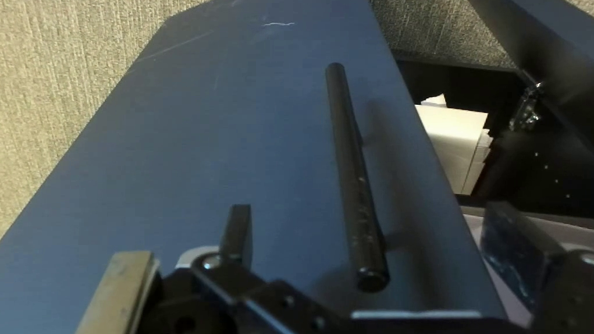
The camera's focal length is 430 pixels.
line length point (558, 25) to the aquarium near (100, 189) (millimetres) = not in frame
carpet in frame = true
